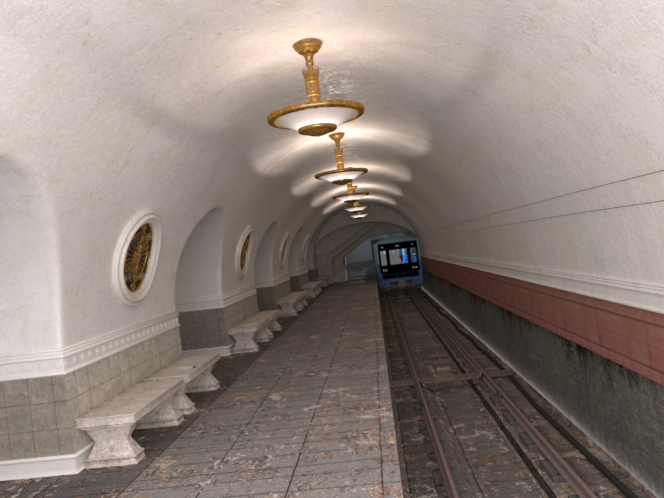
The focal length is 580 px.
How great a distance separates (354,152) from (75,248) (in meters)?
8.24

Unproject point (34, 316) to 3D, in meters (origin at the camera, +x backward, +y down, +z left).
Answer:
(-5.64, 0.66, 2.92)

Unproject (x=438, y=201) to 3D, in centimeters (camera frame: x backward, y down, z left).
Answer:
(-1582, -129, -292)

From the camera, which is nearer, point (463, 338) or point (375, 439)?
point (375, 439)

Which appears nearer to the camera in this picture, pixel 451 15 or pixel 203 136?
pixel 451 15

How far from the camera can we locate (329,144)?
11708 millimetres

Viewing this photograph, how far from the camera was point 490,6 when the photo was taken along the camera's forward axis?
4.45 metres

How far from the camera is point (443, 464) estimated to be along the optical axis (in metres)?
6.80

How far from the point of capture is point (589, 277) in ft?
21.8

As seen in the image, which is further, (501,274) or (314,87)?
(501,274)

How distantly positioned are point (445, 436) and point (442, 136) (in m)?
4.60

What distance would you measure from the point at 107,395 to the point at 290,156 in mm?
6312

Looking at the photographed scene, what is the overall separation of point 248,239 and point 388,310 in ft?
40.2

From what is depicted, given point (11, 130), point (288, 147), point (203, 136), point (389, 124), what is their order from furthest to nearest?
point (288, 147), point (389, 124), point (203, 136), point (11, 130)

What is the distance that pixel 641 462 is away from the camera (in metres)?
6.10

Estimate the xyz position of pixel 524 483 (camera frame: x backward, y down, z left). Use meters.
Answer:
(-6.80, 2.77, -2.28)

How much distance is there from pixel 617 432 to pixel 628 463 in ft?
1.14

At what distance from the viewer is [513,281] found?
34.2ft

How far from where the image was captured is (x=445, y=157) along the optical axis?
10.6m

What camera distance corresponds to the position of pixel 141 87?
17.0 ft

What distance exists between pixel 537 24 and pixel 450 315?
16957 mm

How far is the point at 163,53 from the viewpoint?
4942mm

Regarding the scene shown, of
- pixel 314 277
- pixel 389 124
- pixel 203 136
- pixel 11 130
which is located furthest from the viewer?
pixel 314 277
